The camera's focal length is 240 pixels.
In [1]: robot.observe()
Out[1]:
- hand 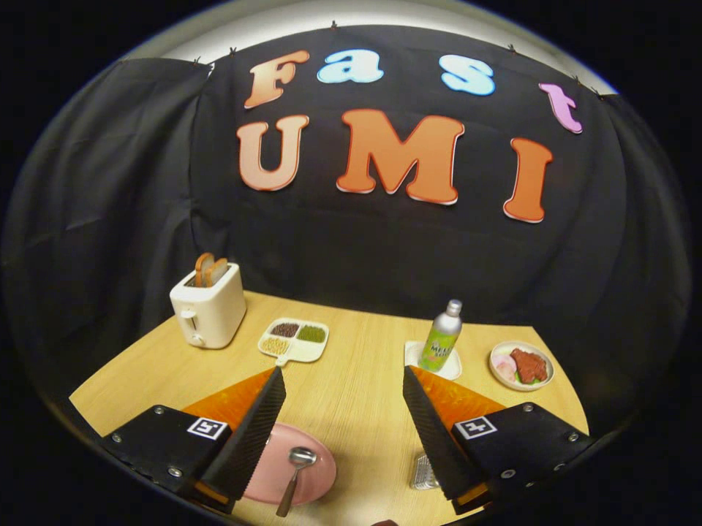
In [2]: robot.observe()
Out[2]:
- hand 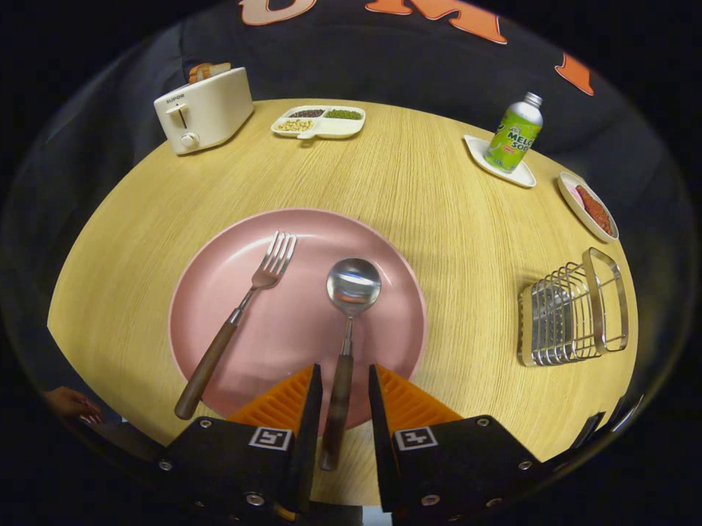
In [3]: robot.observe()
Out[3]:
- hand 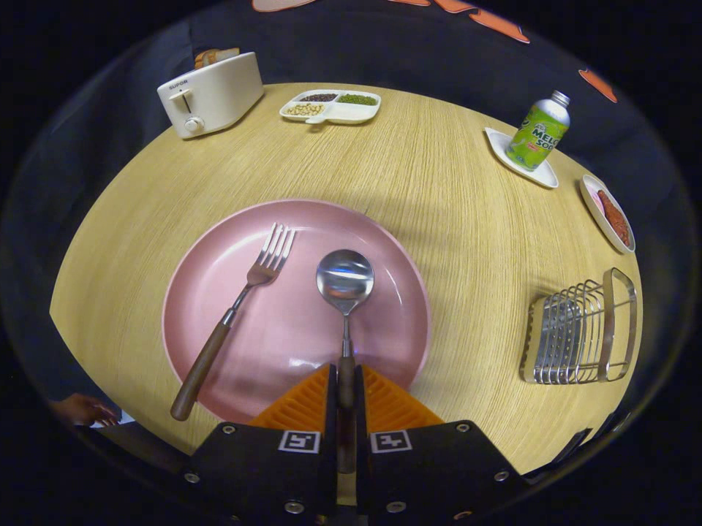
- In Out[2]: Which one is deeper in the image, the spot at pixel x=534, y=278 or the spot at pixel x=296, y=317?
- The spot at pixel x=534, y=278
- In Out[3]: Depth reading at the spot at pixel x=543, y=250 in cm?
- Approximately 22.2 centimetres
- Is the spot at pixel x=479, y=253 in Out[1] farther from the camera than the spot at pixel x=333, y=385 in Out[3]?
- Yes
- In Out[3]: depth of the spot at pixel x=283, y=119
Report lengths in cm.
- Approximately 32.3 centimetres
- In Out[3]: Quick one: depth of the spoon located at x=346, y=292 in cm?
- Approximately 16.6 centimetres
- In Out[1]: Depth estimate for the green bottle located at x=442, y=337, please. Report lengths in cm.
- Approximately 42.9 centimetres
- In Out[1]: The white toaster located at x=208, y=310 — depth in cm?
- Approximately 44.0 centimetres
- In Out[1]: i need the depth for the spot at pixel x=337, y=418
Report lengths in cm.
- Approximately 33.9 centimetres
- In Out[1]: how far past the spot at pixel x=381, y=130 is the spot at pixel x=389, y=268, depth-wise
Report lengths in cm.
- Approximately 15.8 centimetres
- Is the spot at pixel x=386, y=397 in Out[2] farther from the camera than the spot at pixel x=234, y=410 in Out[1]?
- Yes
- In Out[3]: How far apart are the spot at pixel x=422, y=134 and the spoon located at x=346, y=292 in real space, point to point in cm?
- Approximately 31.4 centimetres
